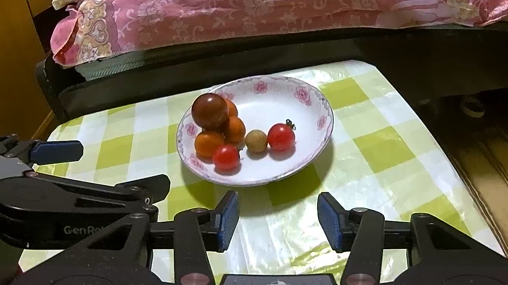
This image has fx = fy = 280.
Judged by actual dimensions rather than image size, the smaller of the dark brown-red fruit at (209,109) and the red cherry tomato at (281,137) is the red cherry tomato.
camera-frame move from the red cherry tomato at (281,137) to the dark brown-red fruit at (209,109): 77 mm to the left, 29 mm up and 3 mm back
